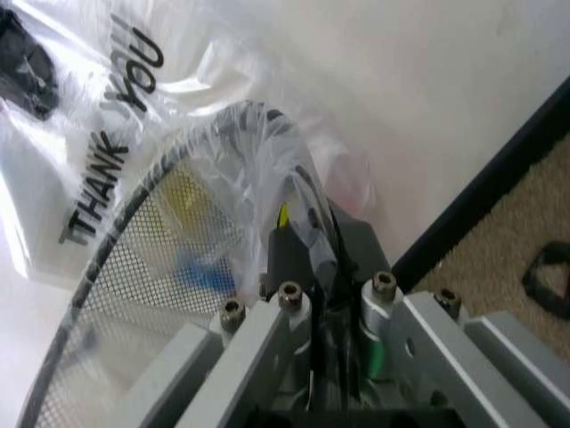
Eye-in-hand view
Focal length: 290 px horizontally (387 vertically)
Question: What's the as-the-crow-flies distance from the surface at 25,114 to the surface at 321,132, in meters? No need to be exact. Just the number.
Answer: 0.31

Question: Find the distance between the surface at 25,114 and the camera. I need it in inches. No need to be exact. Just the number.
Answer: 12

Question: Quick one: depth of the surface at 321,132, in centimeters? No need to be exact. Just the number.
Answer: 27

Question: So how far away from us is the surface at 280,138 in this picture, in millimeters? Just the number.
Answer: 135

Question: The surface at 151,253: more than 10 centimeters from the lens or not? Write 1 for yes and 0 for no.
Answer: 1

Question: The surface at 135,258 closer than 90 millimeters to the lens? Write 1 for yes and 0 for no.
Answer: 0

